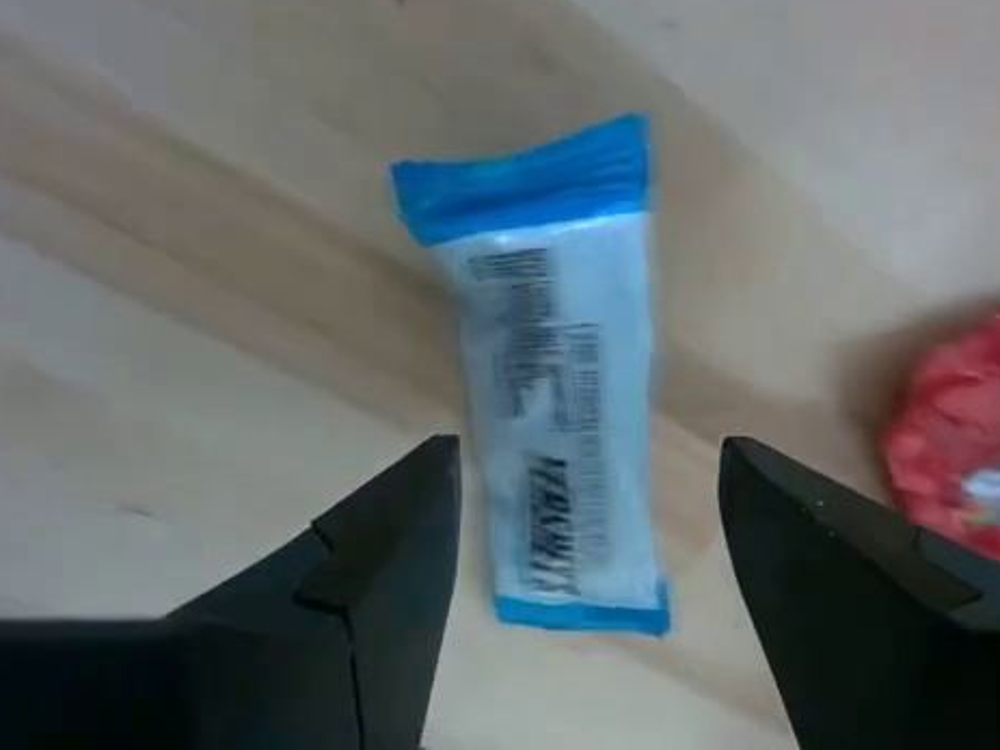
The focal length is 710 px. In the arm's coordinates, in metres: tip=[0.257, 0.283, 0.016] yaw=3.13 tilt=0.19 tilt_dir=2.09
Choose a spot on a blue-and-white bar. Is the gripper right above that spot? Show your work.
Blue-and-white bar: at (558, 372)
Spot straight below the gripper: (610, 476)
Offset right in the picture ≈ -0.008 m
Offset up in the picture ≈ 0.017 m
Picture right, in the arm's axes = (cos(yaw), sin(yaw)) = (cos(3.13), sin(3.13)) = (-1.000, 0.012)
Picture up, in the arm's axes = (-sin(yaw), cos(yaw)) = (-0.012, -1.000)
Move = offset right * picture right + offset up * picture up = -0.008 * (-1.000, 0.012) + 0.017 * (-0.012, -1.000) = (0.008, -0.017) m
Goal = tip + move = (0.257, 0.283) + (0.008, -0.017) = (0.265, 0.266) m
Distance to move = sqrt(0.008^2 + (-0.017)^2) = 0.019 m
Lined up (within 0.02 m)? 0.019 < 0.02, so yes
